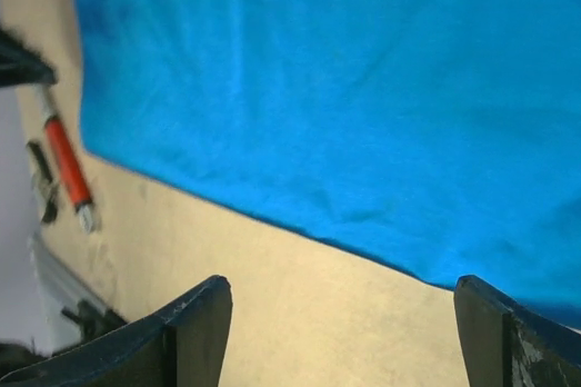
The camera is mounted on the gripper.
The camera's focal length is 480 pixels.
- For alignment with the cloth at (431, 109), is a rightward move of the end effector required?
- Yes
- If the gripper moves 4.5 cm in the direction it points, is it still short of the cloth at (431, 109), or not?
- Yes
